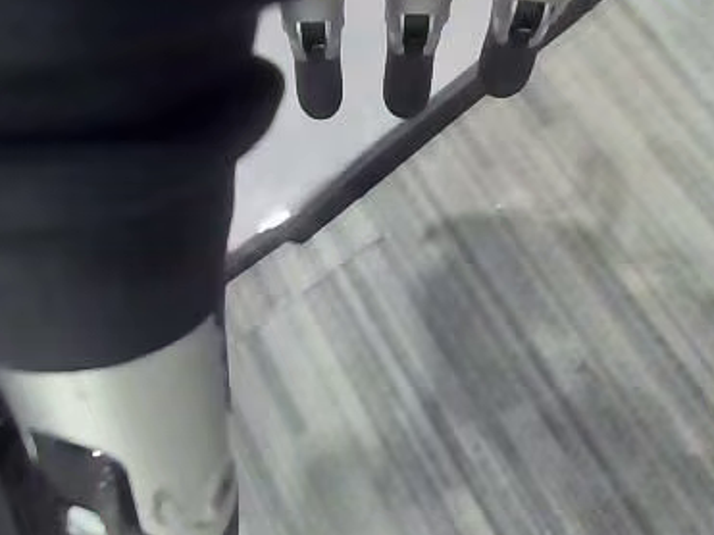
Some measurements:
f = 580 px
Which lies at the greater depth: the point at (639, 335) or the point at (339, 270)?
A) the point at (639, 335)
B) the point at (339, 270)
B)
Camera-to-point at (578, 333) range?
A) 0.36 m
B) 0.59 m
B)
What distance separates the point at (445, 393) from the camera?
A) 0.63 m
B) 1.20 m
A)
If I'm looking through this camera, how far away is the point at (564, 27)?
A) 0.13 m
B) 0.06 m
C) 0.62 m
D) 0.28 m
C)
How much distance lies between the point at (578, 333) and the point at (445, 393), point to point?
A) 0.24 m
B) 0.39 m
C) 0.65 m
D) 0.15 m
D)
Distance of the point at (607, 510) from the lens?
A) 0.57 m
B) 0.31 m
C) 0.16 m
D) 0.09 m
A)
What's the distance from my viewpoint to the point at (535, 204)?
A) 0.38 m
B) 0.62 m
B)
